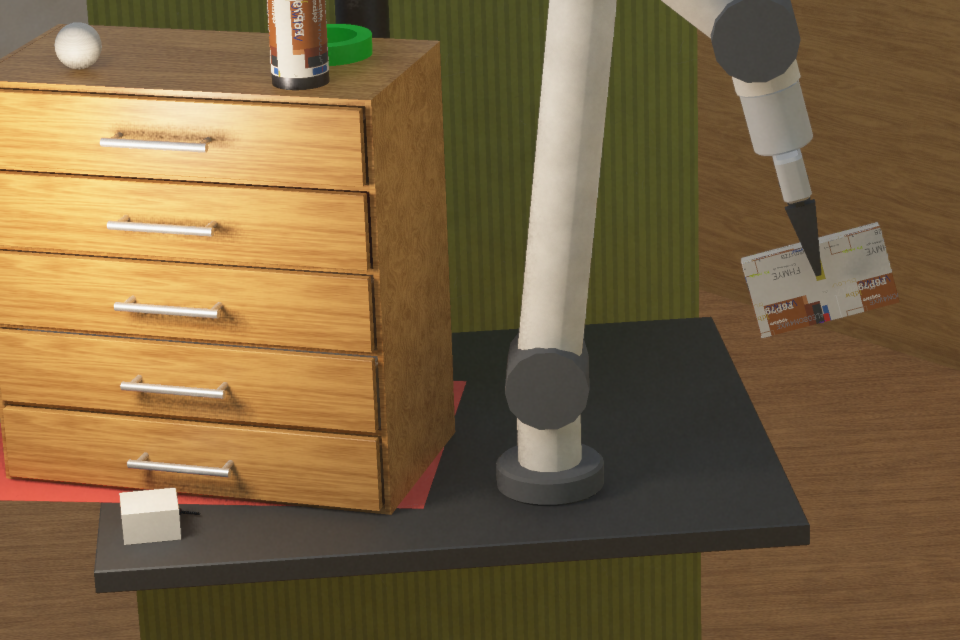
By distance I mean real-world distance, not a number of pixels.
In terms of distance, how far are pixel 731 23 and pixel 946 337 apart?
308.0 centimetres

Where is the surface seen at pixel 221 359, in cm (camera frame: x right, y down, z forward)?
(-31.4, 4.8, 342.7)

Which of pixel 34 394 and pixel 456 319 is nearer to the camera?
pixel 34 394

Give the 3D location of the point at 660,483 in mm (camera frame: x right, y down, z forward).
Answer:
(225, 203, 3509)

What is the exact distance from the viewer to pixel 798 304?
3384 mm

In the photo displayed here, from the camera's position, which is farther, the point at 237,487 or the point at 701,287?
the point at 701,287

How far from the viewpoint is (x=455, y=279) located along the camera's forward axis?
13.774ft

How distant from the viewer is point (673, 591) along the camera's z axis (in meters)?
4.409

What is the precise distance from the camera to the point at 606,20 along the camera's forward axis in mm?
3277

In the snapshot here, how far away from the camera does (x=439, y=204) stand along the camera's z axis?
354.8 centimetres

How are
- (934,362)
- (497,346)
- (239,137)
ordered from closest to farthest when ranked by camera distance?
(239,137) → (497,346) → (934,362)

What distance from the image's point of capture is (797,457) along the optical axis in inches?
227.92

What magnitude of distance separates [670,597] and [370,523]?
1092 millimetres

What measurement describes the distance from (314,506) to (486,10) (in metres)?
0.918

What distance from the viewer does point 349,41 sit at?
342.2cm

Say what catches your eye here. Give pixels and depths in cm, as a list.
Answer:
- ball (78, 45): 340.1 cm

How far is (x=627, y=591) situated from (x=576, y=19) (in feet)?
4.528

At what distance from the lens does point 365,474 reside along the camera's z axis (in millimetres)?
3425
